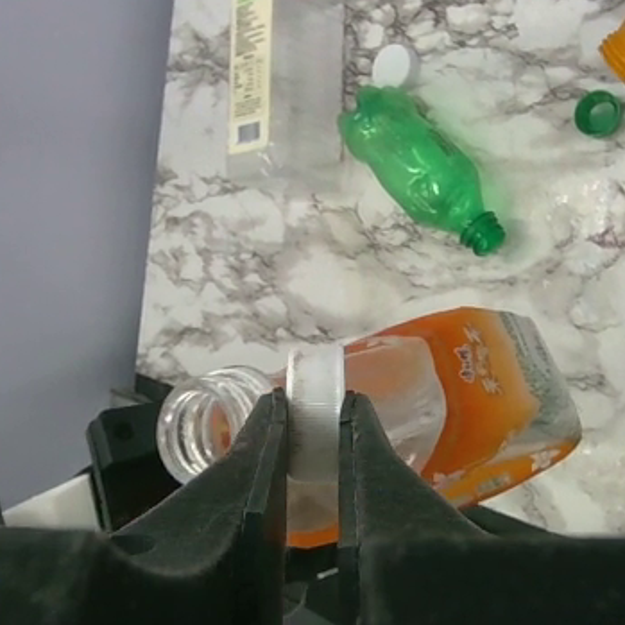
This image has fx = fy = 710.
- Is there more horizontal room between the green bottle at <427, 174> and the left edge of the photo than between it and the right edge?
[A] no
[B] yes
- [B] yes
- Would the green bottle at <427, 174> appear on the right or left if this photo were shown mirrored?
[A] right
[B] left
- [B] left
